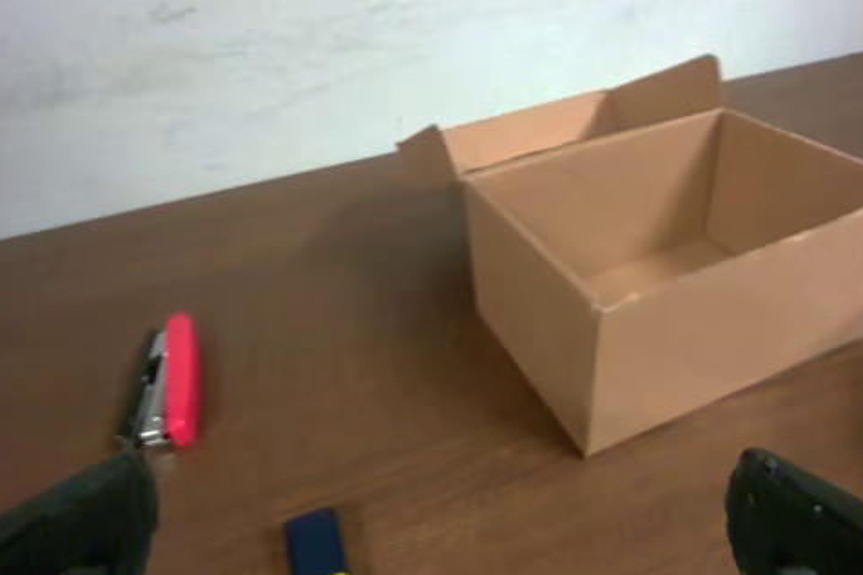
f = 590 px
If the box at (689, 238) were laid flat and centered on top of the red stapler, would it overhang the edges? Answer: yes
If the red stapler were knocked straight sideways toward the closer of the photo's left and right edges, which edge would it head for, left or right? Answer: left
